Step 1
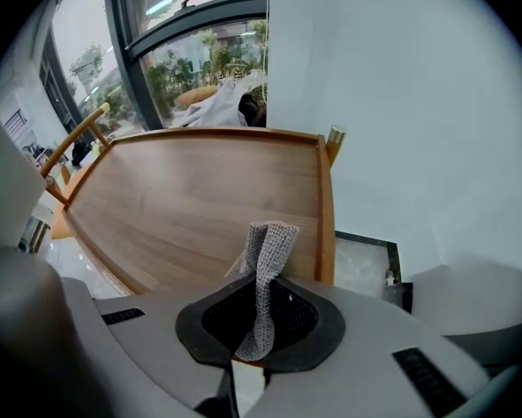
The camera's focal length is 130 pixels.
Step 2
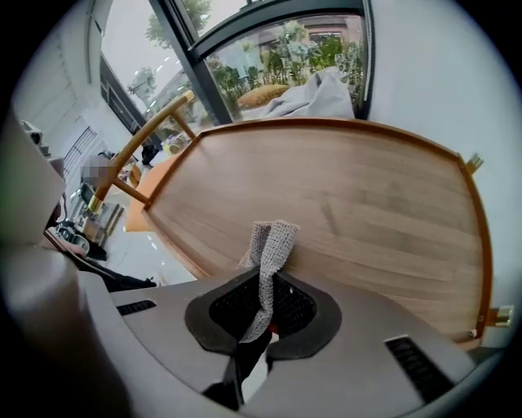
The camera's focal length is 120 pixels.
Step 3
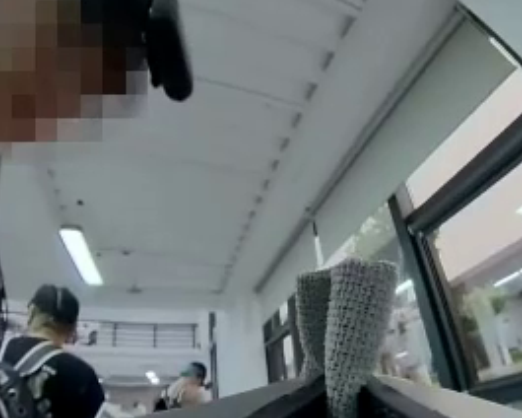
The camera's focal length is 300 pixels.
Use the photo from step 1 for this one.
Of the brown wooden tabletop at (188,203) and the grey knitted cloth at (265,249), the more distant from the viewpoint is the brown wooden tabletop.
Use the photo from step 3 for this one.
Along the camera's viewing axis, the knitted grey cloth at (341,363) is 8.8 centimeters out.
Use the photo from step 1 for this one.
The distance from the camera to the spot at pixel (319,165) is 17.0 centimeters.
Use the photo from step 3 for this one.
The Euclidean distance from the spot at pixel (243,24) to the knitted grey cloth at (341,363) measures 179.0 centimeters.
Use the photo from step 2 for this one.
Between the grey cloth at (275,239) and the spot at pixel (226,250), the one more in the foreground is the grey cloth at (275,239).
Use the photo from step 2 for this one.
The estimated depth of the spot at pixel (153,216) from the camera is 22.5 centimeters.
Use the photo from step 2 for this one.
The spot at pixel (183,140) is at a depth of 102.1 centimeters.
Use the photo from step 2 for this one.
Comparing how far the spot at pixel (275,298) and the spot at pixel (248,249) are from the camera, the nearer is the spot at pixel (275,298).
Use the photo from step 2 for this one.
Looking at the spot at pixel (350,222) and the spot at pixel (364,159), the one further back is the spot at pixel (364,159).
